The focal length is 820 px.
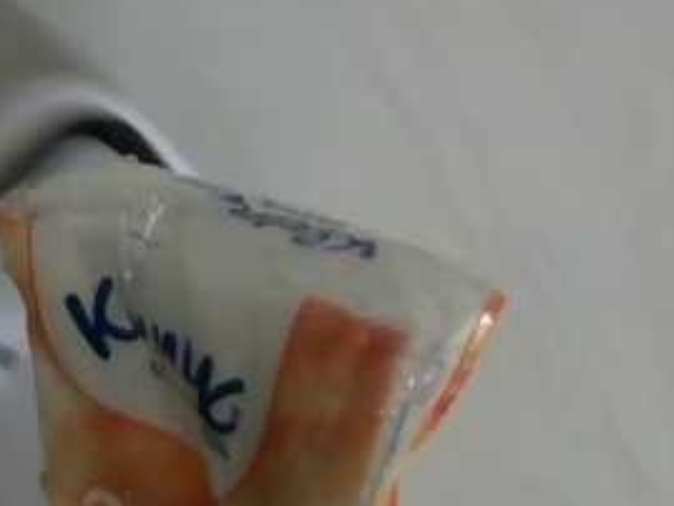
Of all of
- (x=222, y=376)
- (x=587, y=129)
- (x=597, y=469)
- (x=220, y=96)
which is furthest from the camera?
(x=597, y=469)

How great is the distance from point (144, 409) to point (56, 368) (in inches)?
0.54

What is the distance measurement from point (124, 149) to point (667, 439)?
16.4cm

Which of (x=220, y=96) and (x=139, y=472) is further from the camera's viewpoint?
(x=220, y=96)

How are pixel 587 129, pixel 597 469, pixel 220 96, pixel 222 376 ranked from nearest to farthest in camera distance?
1. pixel 222 376
2. pixel 587 129
3. pixel 220 96
4. pixel 597 469

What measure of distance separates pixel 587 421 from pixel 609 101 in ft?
0.32

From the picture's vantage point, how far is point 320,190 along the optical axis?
22.0 cm

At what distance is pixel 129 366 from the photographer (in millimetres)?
96

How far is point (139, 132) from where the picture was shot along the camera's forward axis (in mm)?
178

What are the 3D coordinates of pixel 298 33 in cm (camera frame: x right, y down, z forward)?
(-1.0, -5.2, 19.7)

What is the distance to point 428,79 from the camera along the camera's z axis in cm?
19.4

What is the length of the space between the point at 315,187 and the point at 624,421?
0.11 metres

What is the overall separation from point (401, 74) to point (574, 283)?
69 mm

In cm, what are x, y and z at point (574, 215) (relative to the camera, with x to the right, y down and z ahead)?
(5.6, -0.9, 20.1)

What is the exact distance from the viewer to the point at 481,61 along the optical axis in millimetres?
188

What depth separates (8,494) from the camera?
148mm

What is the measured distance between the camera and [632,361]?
0.22 meters

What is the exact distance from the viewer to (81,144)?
0.17 meters

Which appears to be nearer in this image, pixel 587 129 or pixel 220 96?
pixel 587 129

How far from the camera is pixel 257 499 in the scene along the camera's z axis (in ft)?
0.25

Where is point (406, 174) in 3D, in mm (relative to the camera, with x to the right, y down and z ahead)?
(17, -20, 210)
